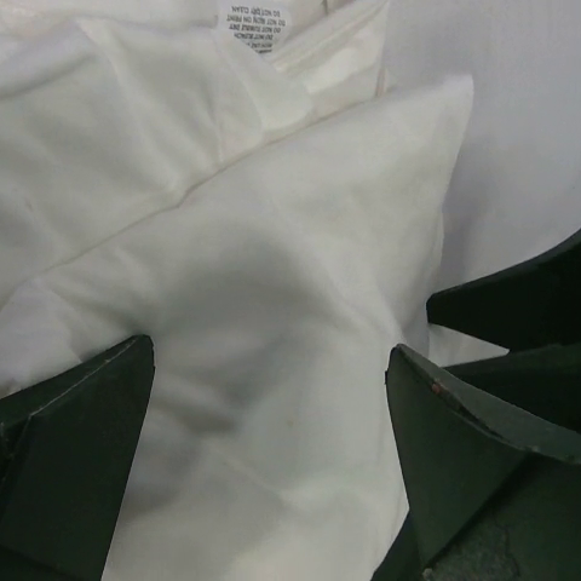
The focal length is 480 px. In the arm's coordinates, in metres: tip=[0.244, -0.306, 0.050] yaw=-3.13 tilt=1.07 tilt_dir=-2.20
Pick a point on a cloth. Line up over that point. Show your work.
Cloth: pixel (270, 357)
Where the gripper would land: (221, 340)
Offset right in the image ≈ 0.020 m
Offset up in the image ≈ -0.009 m
Image right, in the arm's axes = (cos(yaw), sin(yaw)) = (cos(-3.13), sin(-3.13)) = (-1.000, -0.012)
Image up, in the arm's axes = (-sin(yaw), cos(yaw)) = (0.012, -1.000)
Move = offset right * image right + offset up * image up = 0.020 * (-1.000, -0.012) + (-0.009) * (0.012, -1.000) = (-0.020, 0.009) m
Goal = tip + move = (0.244, -0.306) + (-0.020, 0.009) = (0.224, -0.297) m
Distance to move = sqrt((-0.020)^2 + 0.009^2) = 0.022 m
Lined up already (within 0.02 m)? 0.022 >= 0.02, so no
